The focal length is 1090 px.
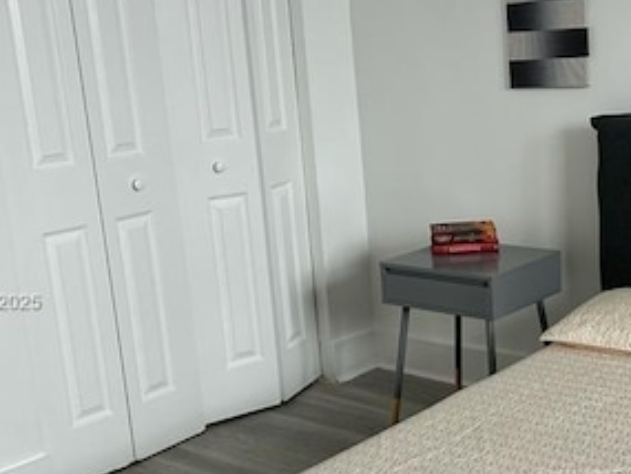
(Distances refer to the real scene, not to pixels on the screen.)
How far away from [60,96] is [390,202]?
50.4 inches

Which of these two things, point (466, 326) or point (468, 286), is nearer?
point (468, 286)

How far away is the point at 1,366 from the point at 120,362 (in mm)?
429

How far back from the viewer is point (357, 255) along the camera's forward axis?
415 centimetres

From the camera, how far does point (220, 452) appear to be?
3573 mm

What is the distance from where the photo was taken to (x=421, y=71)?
381 cm

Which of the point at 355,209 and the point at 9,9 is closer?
the point at 9,9

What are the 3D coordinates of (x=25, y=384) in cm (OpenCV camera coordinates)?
(-82, 42, 323)

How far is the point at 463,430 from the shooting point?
2.38 m

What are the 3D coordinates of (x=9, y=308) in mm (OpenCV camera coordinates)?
(-846, 206, 3177)

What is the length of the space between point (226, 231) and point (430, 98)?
838 millimetres

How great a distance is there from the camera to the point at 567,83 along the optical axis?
3361 mm

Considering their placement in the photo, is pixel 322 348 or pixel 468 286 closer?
pixel 468 286

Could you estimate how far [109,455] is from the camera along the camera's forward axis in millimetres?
3489

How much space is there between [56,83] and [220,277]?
86cm

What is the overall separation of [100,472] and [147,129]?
108cm

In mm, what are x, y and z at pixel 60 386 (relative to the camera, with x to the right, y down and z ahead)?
(-752, 450, 3355)

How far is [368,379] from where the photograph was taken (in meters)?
4.11

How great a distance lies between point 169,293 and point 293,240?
56cm

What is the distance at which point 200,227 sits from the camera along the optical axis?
3.68m

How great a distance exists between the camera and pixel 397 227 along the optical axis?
159 inches
